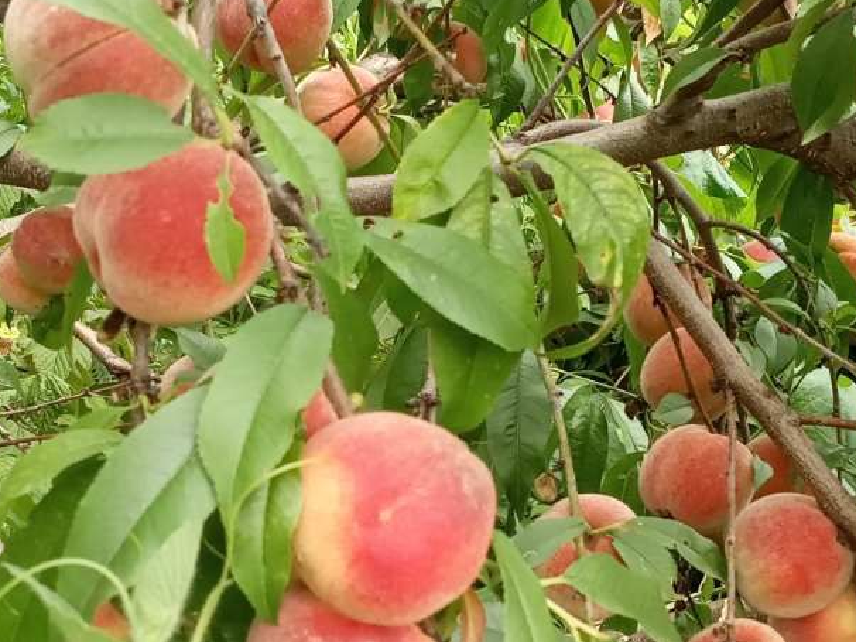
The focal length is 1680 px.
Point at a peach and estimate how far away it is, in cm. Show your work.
Position in the image: (393, 516)
Edges: (384, 625), (397, 417)
Size in pixels = sqrt((397 - 384)^2 + (625 - 417)^2) = 208 px
Physical size ≈ 6.5 cm
Distance from the camera = focal length * physical size / size in pixels = 1680 * 6.5 / 208 = 52.5 cm
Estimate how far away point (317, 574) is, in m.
0.533
